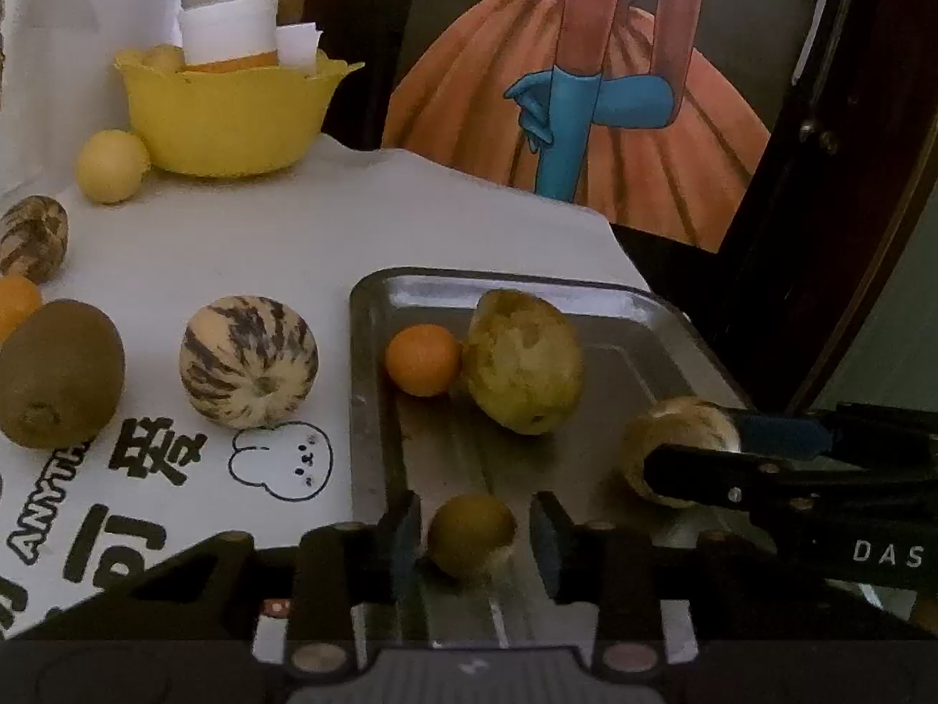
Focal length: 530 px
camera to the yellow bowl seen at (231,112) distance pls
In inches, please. 12.6 inches
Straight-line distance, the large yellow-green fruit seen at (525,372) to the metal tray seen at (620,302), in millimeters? 155 millimeters
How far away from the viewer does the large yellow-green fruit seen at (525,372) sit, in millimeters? 205 millimeters
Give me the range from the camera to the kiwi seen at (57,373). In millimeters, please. 136 millimeters
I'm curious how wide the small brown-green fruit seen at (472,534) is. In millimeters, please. 26 millimeters
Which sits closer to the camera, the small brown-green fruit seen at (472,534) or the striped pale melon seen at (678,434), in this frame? the small brown-green fruit
